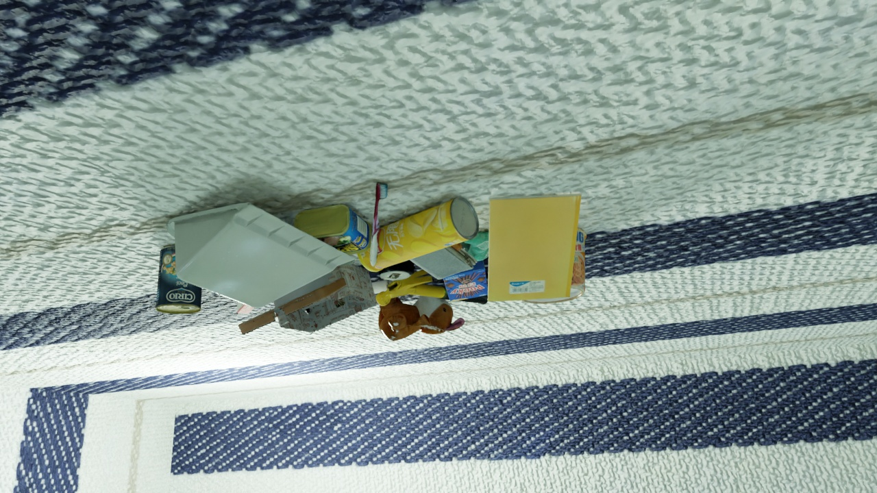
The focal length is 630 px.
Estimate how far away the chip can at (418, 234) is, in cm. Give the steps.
Edges: (359, 260), (476, 213)
Physical size across the line of sight ≈ 20.5 cm
Size in the image = √((476 - 359)² + (260 - 213)²) = 126 px
Depth = focal length × physical size / size in the image = 630 × 20.5 / 126 = 102.5 cm
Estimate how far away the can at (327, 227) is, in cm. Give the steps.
Edges: (300, 211), (367, 246)
Physical size across the line of sight ≈ 12.2 cm
Size in the image = √((367 - 300)² + (246 - 211)²) = 76 px
Depth = focal length × physical size / size in the image = 630 × 12.2 / 76 = 101.1 cm
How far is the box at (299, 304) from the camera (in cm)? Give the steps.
Edges: (241, 332), (369, 276)
Physical size across the line of sight ≈ 26.9 cm
Size in the image = √((369 - 241)² + (332 - 276)²) = 140 px
Depth = focal length × physical size / size in the image = 630 × 26.9 / 140 = 121.0 cm
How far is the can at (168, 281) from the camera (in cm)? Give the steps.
Edges: (174, 245), (169, 313)
Physical size across the line of sight ≈ 12.3 cm
Size in the image = √((174 - 169)² + (313 - 245)²) = 68 px
Depth = focal length × physical size / size in the image = 630 × 12.3 / 68 = 114.0 cm
